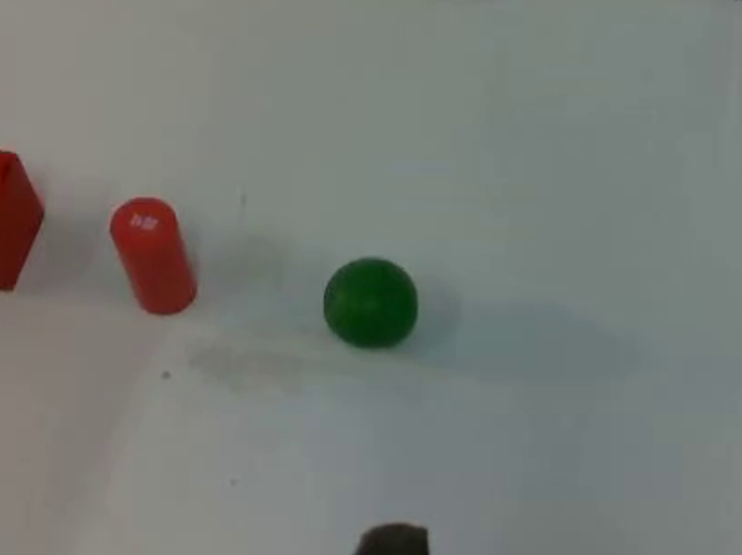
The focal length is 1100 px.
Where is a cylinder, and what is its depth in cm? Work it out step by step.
Location: (143, 225)
Edge pixels: (123, 266), (183, 246)
Size in the image = √((183 - 123)² + (266 - 246)²) = 63 px
Physical size ≈ 2.8 cm
Depth = focal length × physical size / size in the image = 1100 × 2.8 / 63 = 48.9 cm
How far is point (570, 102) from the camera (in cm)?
61.9
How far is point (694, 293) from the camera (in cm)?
55.4
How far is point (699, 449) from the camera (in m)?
0.507
